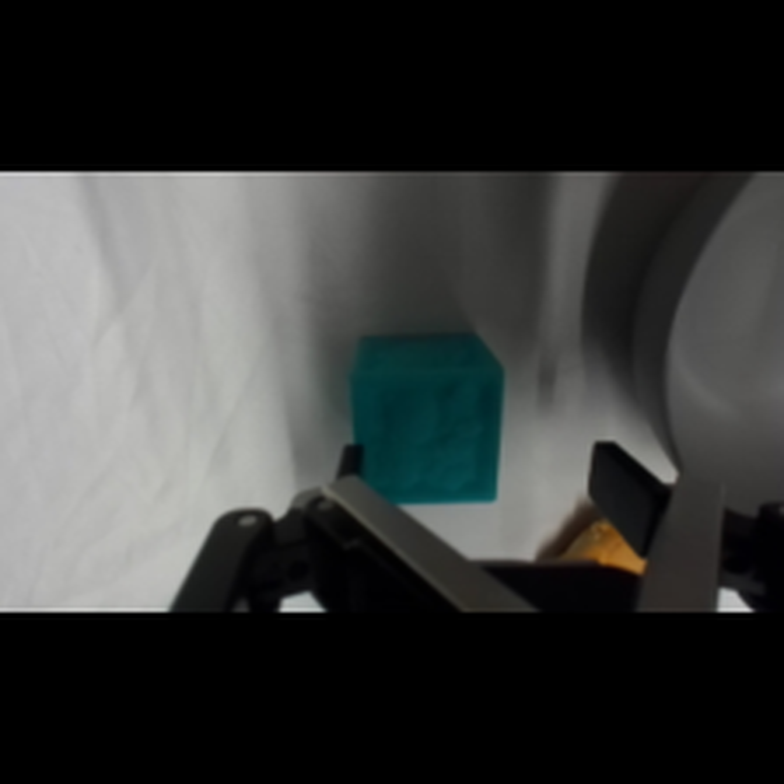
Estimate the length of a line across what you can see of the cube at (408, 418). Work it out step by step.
Physical size ~ 5.4 cm
Edges: (351, 418), (498, 418)
Size in the image = 498 - 351 = 147 px
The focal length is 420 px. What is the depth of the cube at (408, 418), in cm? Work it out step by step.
Distance from the camera = focal length * physical size / size in the image = 420 * 5.4 / 147 = 15.4 cm
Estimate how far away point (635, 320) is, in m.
0.19
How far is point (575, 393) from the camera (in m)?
0.21
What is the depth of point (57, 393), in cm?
20.5
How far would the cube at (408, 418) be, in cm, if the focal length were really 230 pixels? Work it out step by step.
Distance from the camera = focal length * physical size / size in the image = 230 * 5.4 / 147 = 8.4 cm
